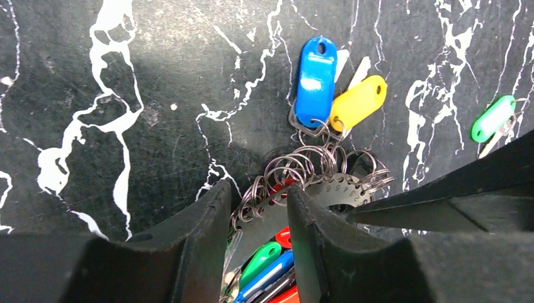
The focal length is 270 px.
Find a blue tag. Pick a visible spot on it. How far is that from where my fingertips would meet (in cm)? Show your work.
Where the fingertips would meet: at (257, 186), depth: about 14.9 cm
Blue tag: at (316, 88), depth: about 14.7 cm
Ahead = object depth - fingertip depth = 14.7 - 14.9 = -0.2 cm
Right of the fingertips: about 3.2 cm
Down from the fingertips: about -5.3 cm
Total distance = sqrt(ahead^2 + right^2 + down^2) = sqrt((-0.2)^2 + 3.2^2 + (-5.3)^2) = 6.2 cm
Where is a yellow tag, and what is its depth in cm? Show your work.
Location: (358, 102)
Edges: (348, 90), (367, 116)
Apparent size = sqrt((367 - 348)^2 + (116 - 90)^2) = 32 px
Actual size: about 2.0 cm
Distance from the camera = focal length * actual size / apparent size = 270 * 2.0 / 32 = 16.9 cm
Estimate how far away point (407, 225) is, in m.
0.139
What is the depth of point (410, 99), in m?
0.188
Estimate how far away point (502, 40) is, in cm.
21.1
